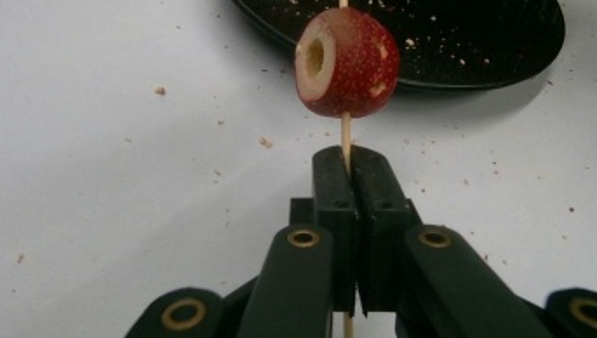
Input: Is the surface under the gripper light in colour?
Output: yes, it is
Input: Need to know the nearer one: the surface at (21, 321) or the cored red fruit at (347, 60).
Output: The cored red fruit at (347, 60)
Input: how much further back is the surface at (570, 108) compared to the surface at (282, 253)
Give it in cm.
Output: 13.4cm
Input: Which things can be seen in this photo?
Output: gripper, red fruit, wooden stick, black dish, crumbs
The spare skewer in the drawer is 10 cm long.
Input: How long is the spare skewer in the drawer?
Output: 10 cm
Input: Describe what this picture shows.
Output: A black gripper holds a thin wooden stick with a cored red fruit on it, above a white surface scattered with crumbs and near a dark dish.
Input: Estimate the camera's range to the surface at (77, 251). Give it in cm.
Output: 12.7cm
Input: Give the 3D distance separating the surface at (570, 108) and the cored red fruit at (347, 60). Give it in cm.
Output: 18.6cm
